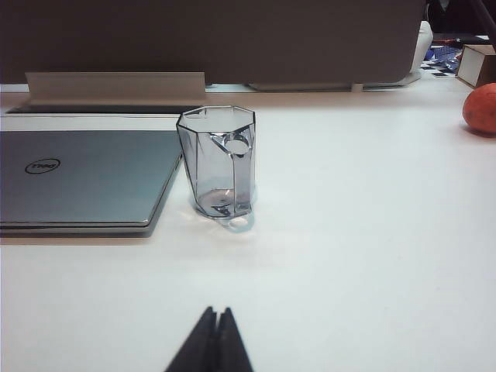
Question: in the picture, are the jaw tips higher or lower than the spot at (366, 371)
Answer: higher

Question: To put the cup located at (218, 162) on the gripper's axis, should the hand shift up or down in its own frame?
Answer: down

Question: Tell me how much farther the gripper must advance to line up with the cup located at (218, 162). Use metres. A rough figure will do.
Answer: 0.23 metres

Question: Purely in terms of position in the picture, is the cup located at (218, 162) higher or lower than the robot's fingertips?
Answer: higher

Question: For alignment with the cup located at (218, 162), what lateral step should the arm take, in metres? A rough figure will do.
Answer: left: 0.03 metres

